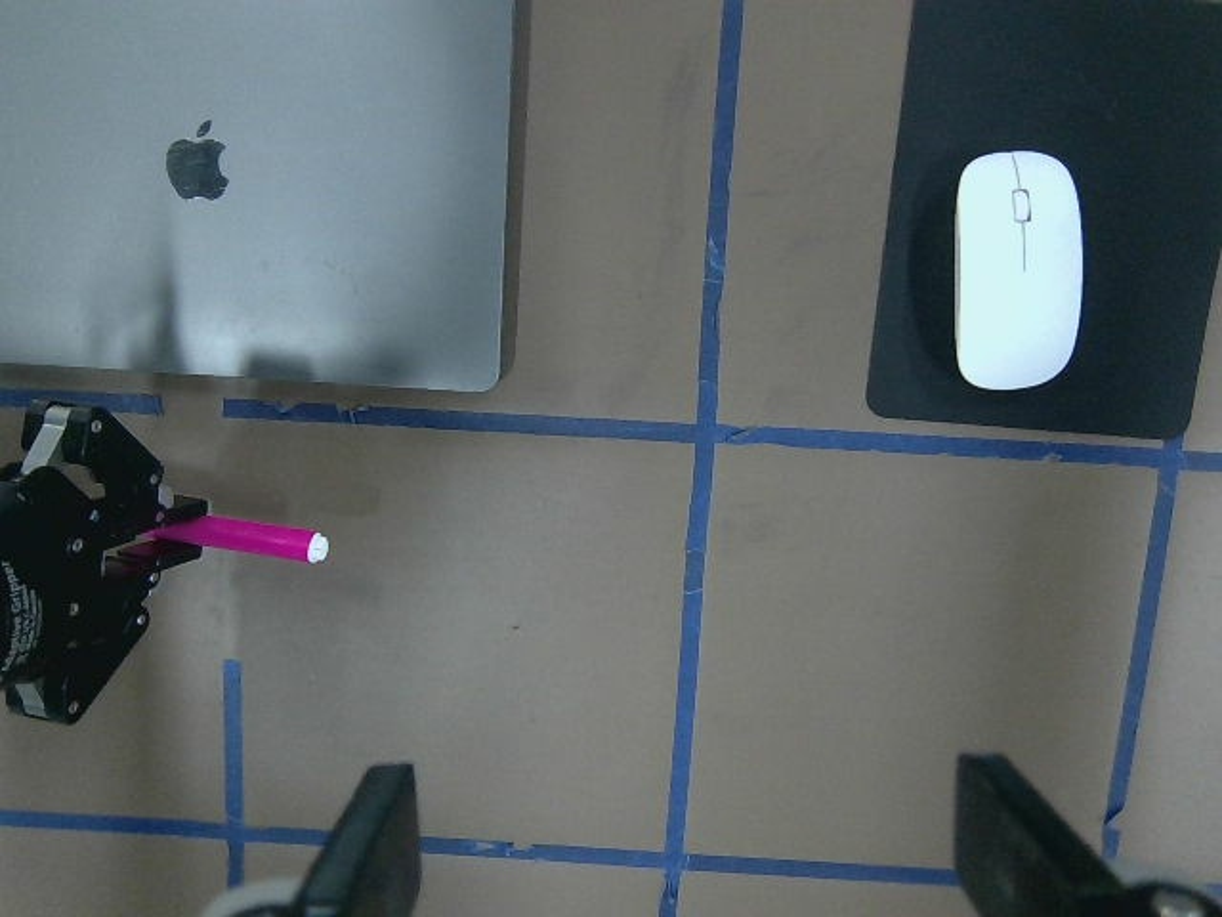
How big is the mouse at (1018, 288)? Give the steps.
Actual span ≈ 11.2 cm
Endpoints: (1018, 151), (1018, 388)
Apparent span = 388 - 151 = 237 px
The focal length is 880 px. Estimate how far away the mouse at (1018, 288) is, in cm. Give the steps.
Distance from the camera = focal length · actual span / apparent span = 880 · 11.2 / 237 = 41.6 cm
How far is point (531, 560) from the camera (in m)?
0.468
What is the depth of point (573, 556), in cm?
46.7
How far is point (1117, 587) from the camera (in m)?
0.464
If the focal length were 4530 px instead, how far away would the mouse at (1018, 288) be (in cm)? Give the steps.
Distance from the camera = focal length · actual span / apparent span = 4530 · 11.2 / 237 = 214.1 cm
